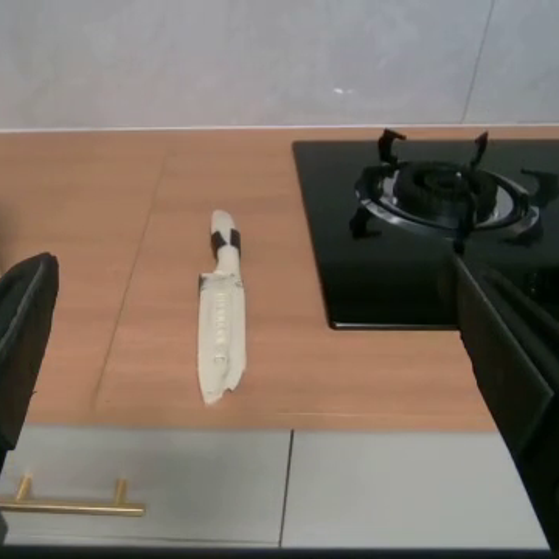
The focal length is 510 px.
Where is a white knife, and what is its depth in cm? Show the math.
Position in the image: (221, 284)
Opposite edges: (201, 306), (244, 306)
Apparent size = 244 − 201 = 43 px
Real size ≈ 4.0 cm
Distance = focal length × real size ÷ apparent size = 510 × 4.0 ÷ 43 = 47.4 cm
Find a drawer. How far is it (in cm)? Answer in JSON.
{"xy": [210, 460], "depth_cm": 47.2}
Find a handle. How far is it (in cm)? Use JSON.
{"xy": [131, 506], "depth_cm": 48.6}
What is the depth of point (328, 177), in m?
0.67
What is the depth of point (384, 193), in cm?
62.6
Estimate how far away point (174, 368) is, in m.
0.43
